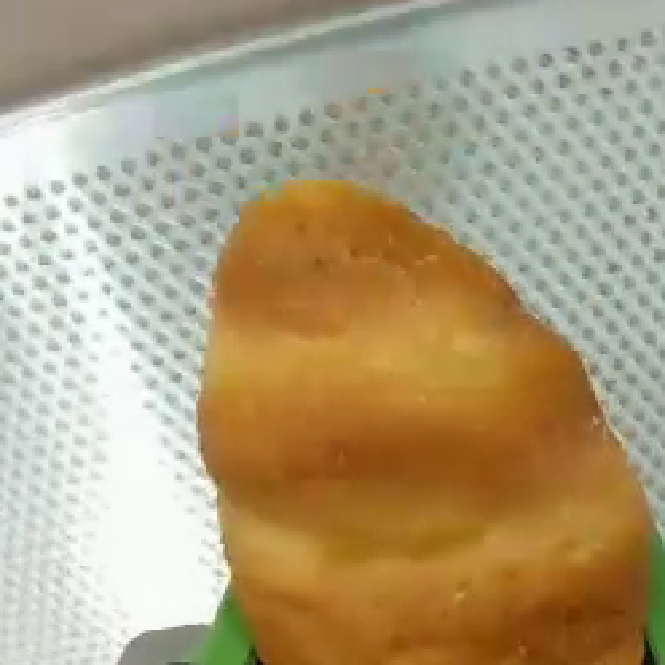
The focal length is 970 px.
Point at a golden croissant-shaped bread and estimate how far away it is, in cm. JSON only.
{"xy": [438, 518], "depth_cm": 9.8}
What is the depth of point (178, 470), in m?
0.320
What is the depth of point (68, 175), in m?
0.282
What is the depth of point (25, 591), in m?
0.331
